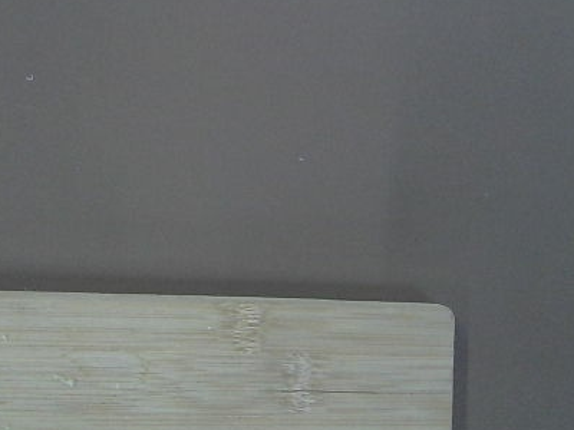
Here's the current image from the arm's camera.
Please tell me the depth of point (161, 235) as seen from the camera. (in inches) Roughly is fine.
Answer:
about 11 in
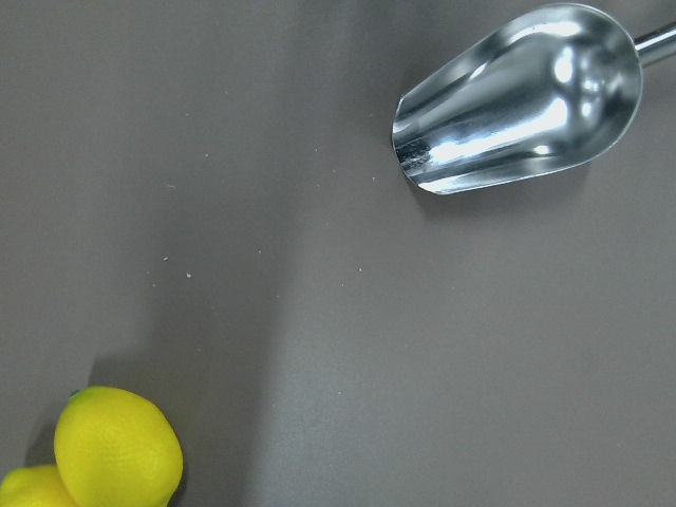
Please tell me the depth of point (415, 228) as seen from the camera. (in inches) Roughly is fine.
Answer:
about 13 in
